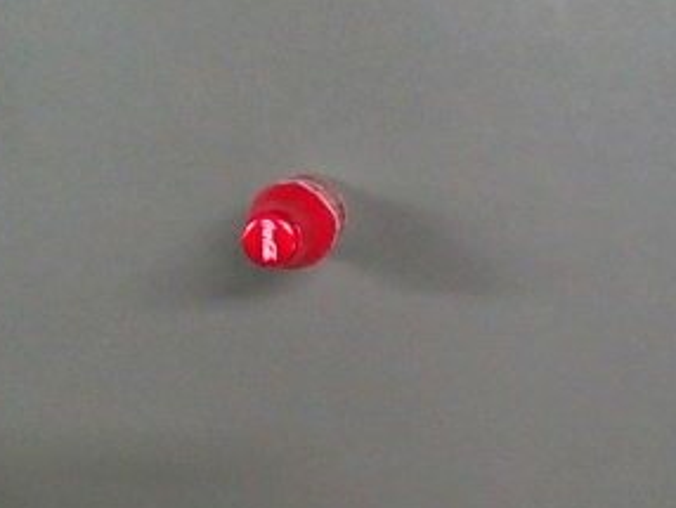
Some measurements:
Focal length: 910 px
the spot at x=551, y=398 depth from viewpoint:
65.6 centimeters.
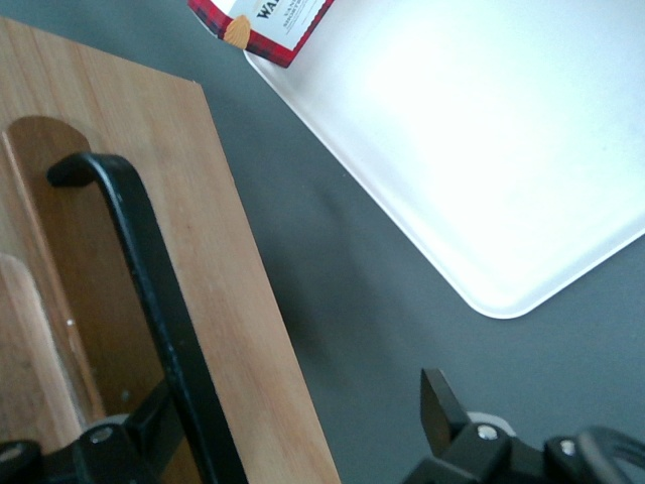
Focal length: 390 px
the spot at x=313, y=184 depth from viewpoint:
39.8 centimeters.
